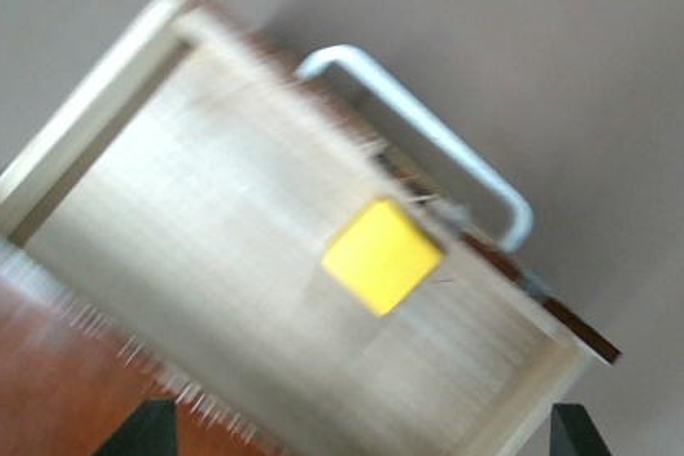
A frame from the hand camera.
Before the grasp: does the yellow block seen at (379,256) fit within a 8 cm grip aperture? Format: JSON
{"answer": true}

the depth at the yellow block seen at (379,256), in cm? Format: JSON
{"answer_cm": 37.0}

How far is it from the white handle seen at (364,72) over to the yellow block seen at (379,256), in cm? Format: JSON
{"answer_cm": 12.5}

